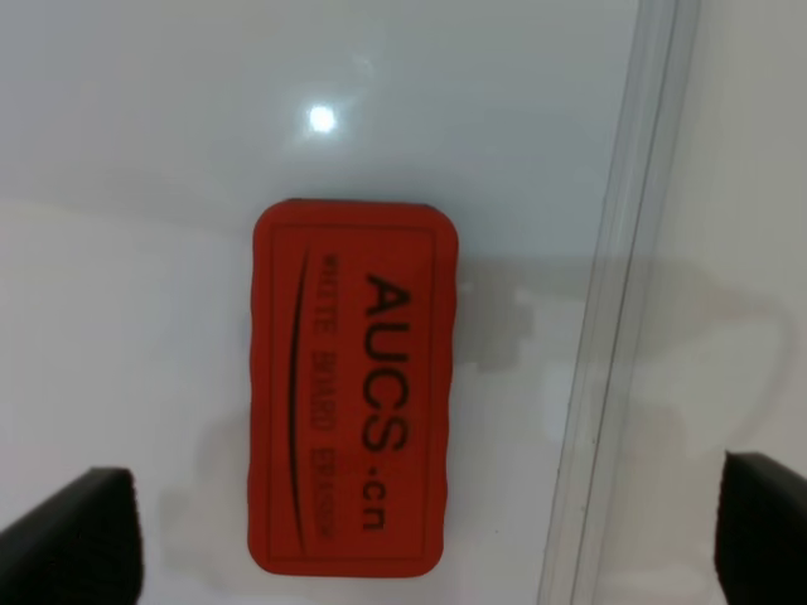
The eraser lies ahead of the gripper tips, along the gripper axis, by 9.6 cm.
Relative to the gripper, the eraser is on the left.
